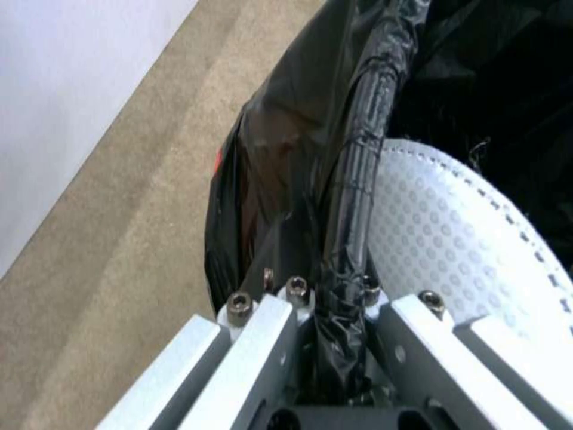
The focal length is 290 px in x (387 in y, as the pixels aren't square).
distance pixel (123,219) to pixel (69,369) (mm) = 195
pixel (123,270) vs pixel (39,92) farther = pixel (123,270)
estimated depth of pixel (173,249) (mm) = 534
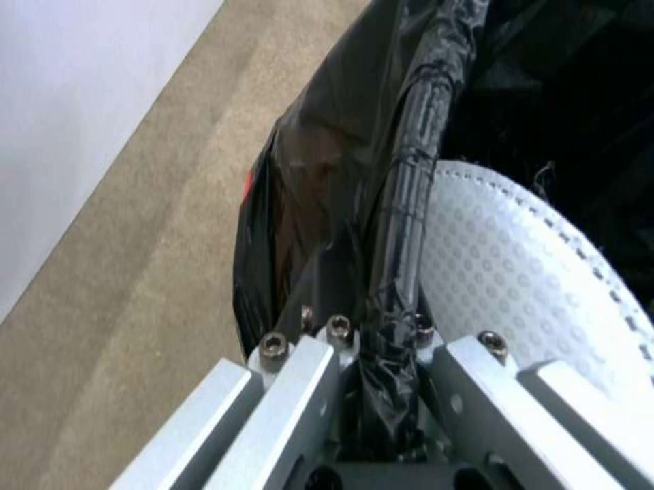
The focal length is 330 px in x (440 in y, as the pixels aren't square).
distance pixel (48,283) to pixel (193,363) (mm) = 213
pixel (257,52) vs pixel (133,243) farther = pixel (257,52)
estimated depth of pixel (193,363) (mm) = 478
